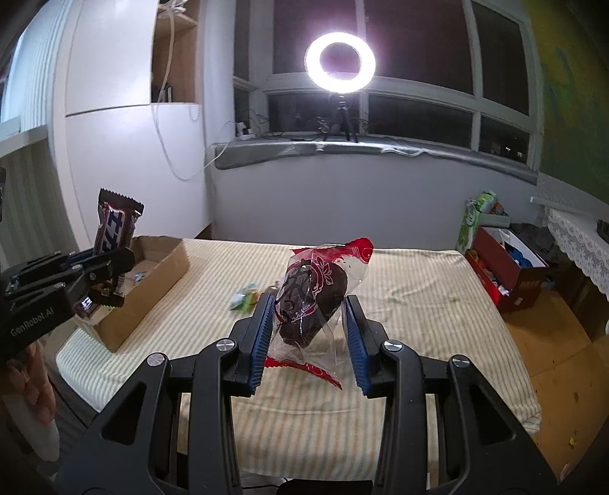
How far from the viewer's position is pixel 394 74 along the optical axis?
1179mm

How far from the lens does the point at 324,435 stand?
0.172 meters

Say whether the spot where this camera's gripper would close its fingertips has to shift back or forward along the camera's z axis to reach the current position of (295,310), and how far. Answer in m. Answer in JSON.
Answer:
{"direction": "back", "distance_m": 0.031}

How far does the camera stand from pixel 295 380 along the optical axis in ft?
0.769

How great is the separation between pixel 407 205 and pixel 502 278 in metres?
0.462

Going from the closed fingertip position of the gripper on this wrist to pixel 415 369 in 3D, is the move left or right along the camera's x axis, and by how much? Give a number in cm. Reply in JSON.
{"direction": "right", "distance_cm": 3.3}

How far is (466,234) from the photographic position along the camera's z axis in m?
0.817

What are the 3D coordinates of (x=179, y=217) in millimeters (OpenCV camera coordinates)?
(-440, -85, 735)

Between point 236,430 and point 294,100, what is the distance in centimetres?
164.1

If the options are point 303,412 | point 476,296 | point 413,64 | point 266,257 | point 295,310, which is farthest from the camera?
point 413,64

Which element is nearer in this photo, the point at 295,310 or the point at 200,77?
the point at 295,310

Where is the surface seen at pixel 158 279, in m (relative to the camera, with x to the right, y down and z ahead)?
(-0.245, 0.063, 0.334)

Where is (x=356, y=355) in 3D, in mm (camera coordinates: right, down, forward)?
(19, 42, 79)

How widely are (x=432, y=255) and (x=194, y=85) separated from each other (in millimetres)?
981

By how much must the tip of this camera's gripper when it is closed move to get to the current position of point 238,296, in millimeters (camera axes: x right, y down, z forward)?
(-107, 50, 226)

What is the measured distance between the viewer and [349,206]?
88.3cm

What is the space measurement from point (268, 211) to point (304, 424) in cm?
82.4

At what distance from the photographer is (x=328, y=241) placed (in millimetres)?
964

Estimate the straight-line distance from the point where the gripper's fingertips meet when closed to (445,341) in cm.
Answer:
25.3

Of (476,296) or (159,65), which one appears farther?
(159,65)

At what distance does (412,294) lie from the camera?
35.8 centimetres

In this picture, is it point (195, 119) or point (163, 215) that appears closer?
point (163, 215)

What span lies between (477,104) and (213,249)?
186.4 centimetres

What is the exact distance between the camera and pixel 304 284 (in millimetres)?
102

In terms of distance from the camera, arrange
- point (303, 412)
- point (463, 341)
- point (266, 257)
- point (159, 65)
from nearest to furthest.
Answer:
point (303, 412) → point (463, 341) → point (266, 257) → point (159, 65)

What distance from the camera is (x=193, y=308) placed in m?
0.335

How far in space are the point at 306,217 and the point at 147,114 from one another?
2.260ft
